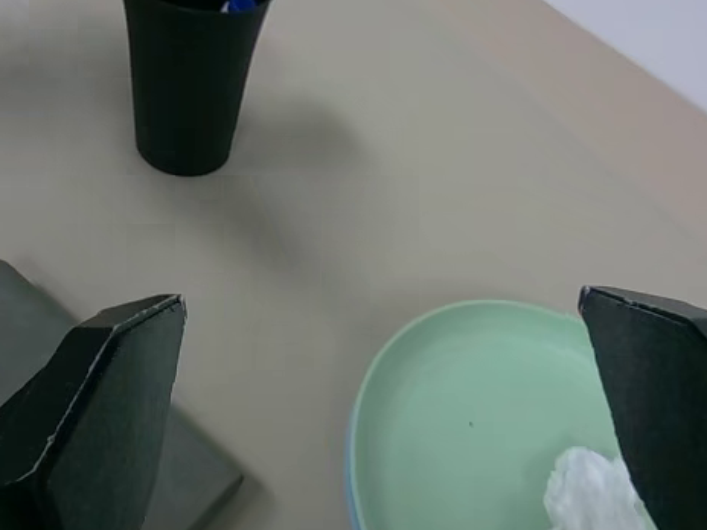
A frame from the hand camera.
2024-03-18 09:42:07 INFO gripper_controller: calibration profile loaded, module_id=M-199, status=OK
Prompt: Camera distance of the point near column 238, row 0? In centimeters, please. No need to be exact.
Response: 31

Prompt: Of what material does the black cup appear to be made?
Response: Apparently plastic.

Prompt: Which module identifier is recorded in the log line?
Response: The recorded module identifier is M-199.

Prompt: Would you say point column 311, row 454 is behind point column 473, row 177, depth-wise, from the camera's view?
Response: nope

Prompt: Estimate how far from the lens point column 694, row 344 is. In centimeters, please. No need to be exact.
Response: 8

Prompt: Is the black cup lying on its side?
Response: No, it is upright.

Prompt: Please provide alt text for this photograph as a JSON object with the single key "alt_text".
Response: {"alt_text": "A view between two dark gripper fingers of a pale tabletop with a green plate holding a crumpled white item, a black cup and a flat dark grey object."}

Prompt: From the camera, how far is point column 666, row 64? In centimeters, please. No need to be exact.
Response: 67

